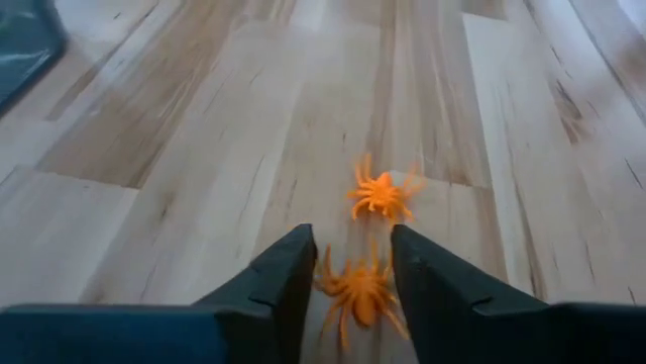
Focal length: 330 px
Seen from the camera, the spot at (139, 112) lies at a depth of 119 mm.
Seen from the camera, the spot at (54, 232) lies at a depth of 89 mm.
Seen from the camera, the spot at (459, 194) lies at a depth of 118 mm.
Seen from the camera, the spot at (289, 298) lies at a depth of 67 mm.
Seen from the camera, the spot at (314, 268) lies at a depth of 97 mm.
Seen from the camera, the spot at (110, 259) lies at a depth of 87 mm.
